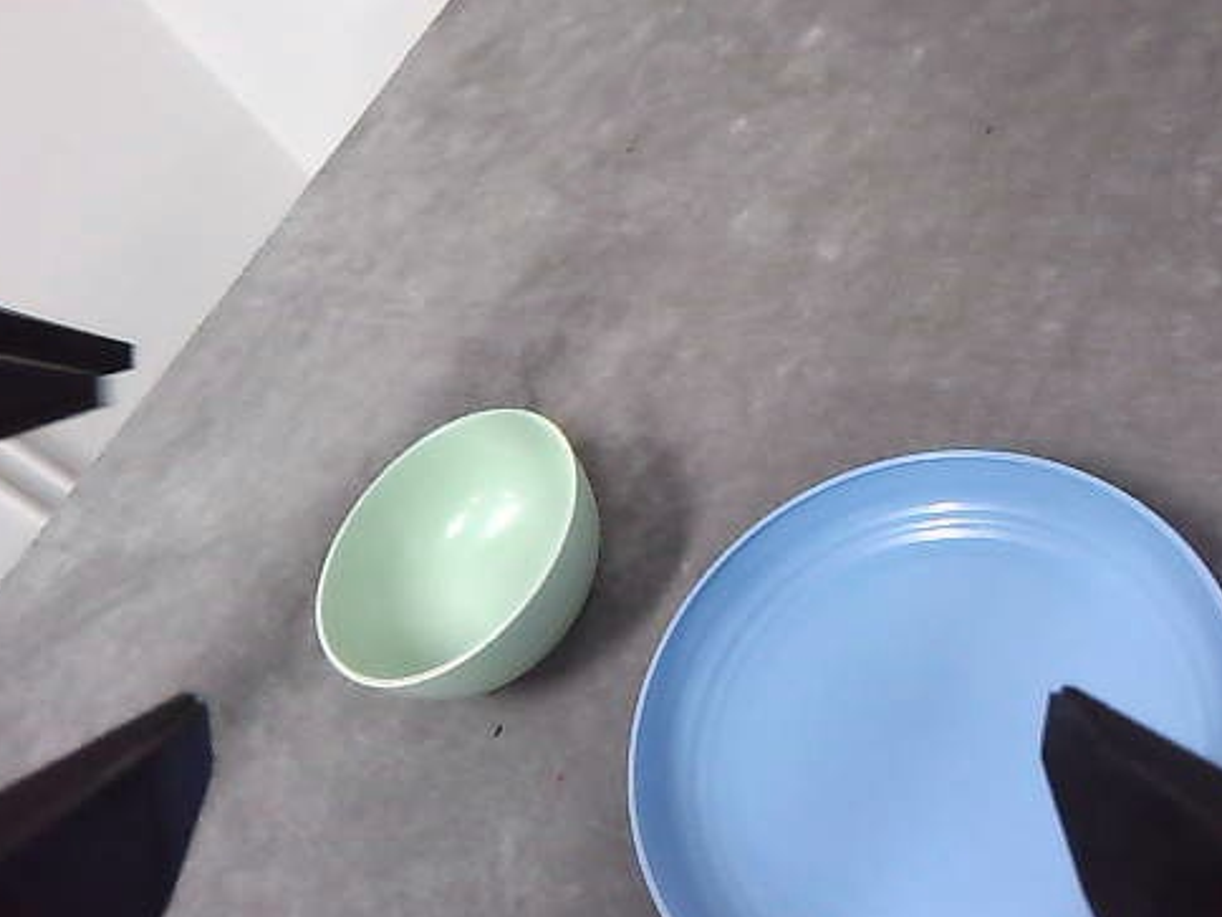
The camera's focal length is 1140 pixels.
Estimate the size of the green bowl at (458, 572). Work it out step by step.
Real size ≈ 13.2 cm
Edges: (380, 688), (554, 428)
Size in pixels = √((554 − 380)² + (688 − 428)²) = 313 px
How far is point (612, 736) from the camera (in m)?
0.44
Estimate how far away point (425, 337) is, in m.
0.69
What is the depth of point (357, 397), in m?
0.69
